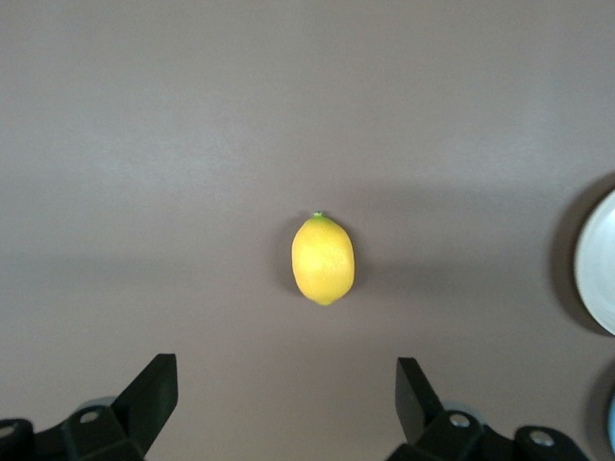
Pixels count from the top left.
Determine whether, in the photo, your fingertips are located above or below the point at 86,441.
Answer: above
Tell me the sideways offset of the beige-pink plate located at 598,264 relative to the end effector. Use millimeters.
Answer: right: 327mm
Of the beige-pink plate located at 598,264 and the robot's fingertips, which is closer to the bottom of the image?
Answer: the robot's fingertips
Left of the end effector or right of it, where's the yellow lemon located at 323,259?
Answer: right
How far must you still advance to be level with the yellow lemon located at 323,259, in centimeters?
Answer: about 19.2cm
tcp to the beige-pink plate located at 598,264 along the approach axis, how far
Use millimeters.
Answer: about 245mm
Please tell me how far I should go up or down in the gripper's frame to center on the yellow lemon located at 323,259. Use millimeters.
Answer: up: 22mm
